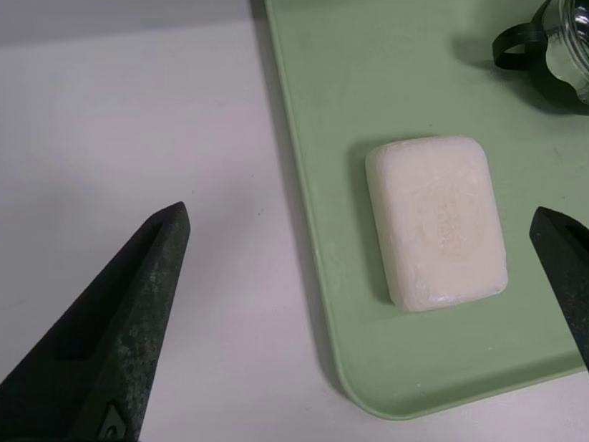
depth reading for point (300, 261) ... 24 cm
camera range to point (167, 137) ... 25 cm
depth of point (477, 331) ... 25 cm
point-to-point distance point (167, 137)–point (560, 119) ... 23 cm
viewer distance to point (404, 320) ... 24 cm
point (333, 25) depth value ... 26 cm
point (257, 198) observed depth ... 25 cm
